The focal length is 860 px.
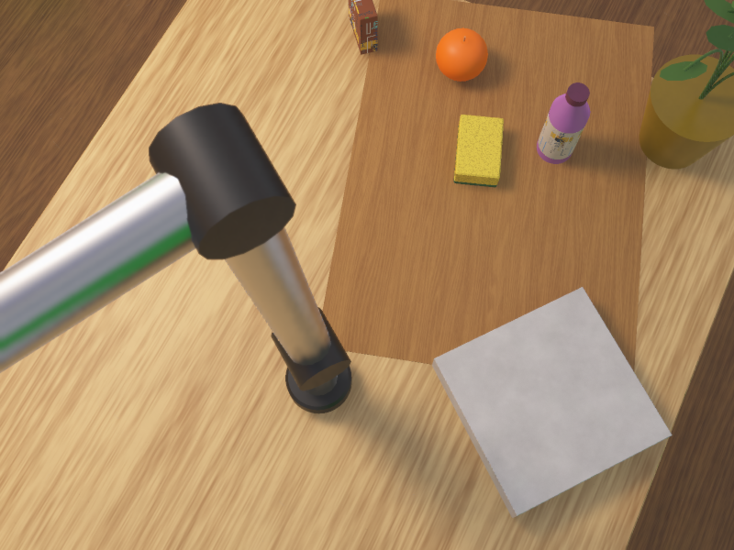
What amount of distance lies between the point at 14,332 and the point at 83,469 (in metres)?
0.691

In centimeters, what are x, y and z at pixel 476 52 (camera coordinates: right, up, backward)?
(16.4, 33.3, -128.2)

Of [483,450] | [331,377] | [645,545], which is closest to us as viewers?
[331,377]

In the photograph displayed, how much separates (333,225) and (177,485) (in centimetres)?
42.6

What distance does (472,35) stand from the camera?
128.9cm

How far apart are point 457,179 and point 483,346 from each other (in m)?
0.264

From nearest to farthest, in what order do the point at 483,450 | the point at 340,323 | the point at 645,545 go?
the point at 483,450 < the point at 340,323 < the point at 645,545

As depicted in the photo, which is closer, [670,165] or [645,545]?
[670,165]

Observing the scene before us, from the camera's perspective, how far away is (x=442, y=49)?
129.3cm

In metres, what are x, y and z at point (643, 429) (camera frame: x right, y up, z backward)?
(0.362, -0.203, -1.122)

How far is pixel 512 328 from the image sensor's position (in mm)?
1167

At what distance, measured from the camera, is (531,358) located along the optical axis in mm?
1153

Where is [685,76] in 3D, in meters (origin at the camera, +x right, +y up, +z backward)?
(0.363, 0.226, -0.974)

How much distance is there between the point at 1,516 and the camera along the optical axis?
1130 millimetres

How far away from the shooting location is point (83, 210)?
4.182 feet

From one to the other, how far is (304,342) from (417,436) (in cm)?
35.1

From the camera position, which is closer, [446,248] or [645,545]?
[446,248]

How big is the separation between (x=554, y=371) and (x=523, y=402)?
0.061m

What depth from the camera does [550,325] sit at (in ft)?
3.834

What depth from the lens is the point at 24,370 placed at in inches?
47.03

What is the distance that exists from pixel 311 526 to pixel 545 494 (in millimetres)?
307

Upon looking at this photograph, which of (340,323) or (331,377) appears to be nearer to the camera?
(331,377)

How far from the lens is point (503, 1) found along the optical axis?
2.233 meters
